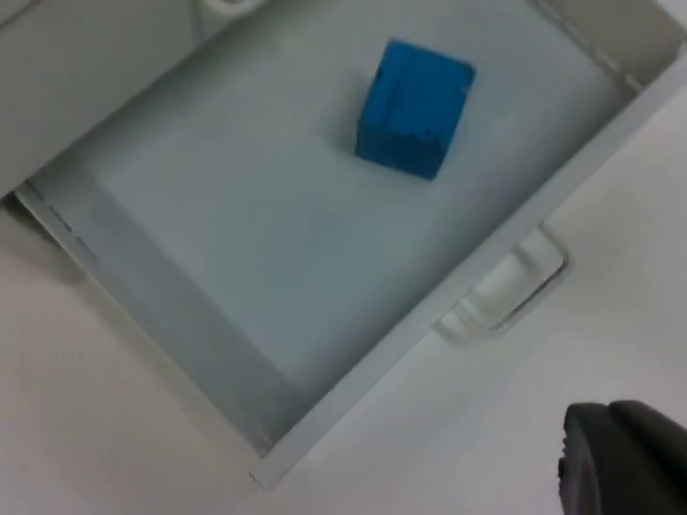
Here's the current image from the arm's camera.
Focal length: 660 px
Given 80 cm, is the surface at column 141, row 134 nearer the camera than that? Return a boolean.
True
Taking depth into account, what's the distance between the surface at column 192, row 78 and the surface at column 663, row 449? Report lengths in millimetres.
Roughly 360 mm in a straight line.
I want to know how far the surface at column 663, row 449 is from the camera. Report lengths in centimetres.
That's 9.8 cm.
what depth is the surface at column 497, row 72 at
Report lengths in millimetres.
About 403 mm from the camera.
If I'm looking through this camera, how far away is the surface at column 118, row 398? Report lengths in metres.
Approximately 0.370 m.
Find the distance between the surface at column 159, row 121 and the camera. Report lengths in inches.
Its depth is about 15.4 in.
